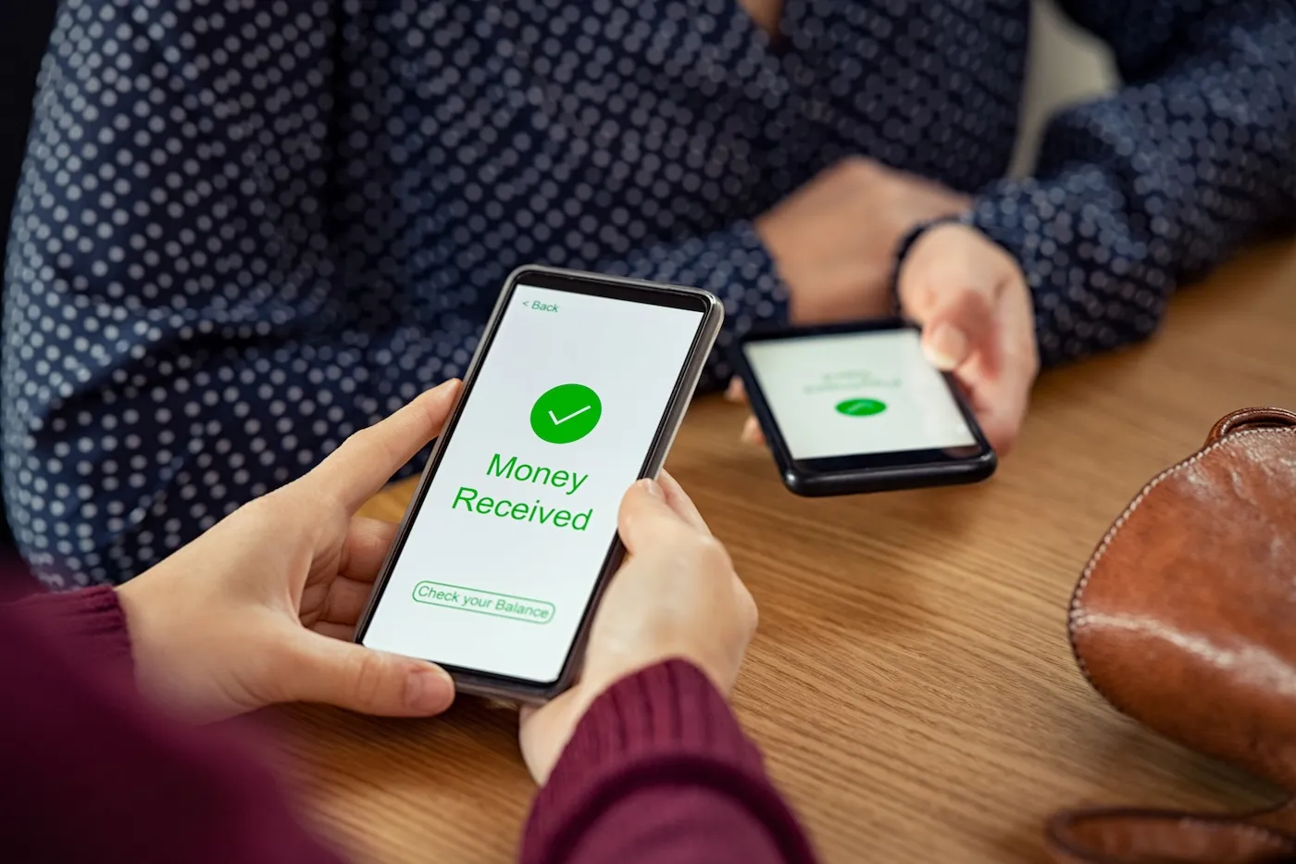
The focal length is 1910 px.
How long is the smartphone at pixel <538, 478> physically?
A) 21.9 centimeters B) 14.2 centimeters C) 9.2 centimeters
B) 14.2 centimeters
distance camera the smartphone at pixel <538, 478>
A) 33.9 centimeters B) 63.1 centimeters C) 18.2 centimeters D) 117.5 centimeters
B) 63.1 centimeters
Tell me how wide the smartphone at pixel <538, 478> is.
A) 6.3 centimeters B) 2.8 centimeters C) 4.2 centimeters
A) 6.3 centimeters
